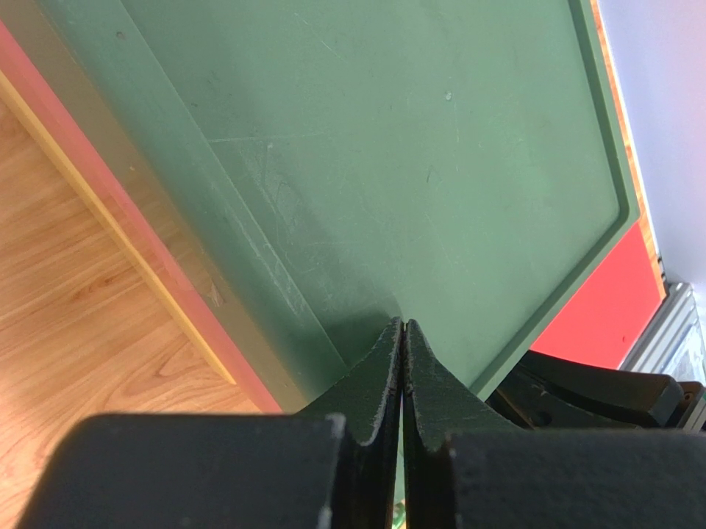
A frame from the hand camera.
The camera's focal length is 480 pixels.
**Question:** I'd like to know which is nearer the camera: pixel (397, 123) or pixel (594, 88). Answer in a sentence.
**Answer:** Pixel (397, 123) is nearer the lens.

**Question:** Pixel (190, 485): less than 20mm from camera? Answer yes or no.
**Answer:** No

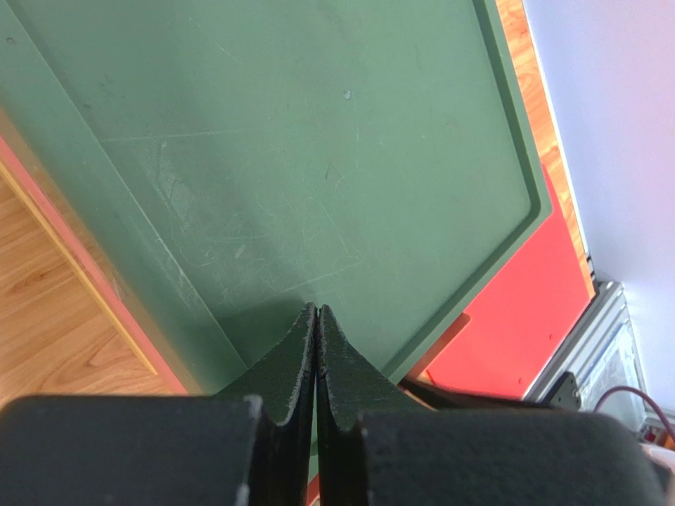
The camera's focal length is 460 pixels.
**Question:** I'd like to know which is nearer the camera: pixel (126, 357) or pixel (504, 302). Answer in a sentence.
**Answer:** Pixel (126, 357) is nearer the lens.

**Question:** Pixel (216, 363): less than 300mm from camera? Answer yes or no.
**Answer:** Yes

